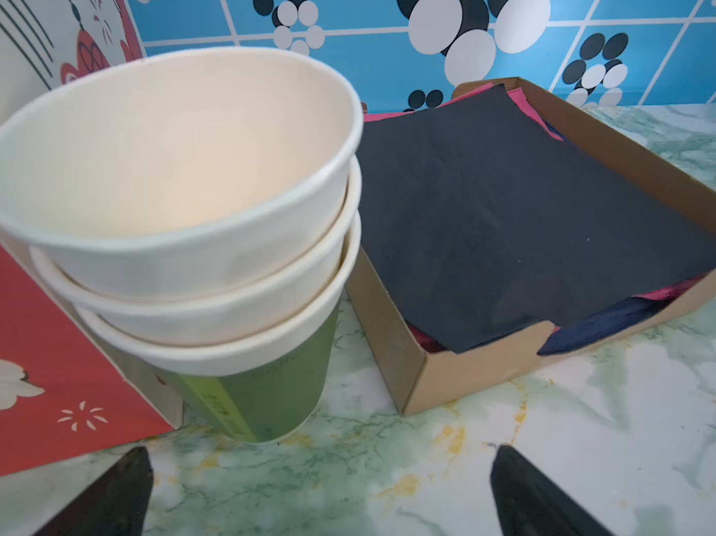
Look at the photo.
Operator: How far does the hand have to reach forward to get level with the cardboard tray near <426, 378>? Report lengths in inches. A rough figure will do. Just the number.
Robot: 2
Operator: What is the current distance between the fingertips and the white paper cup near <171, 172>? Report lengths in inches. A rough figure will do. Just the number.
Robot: 4
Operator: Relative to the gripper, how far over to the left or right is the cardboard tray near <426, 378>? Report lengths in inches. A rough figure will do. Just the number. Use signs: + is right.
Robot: 2
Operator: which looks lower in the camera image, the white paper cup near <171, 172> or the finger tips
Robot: the finger tips
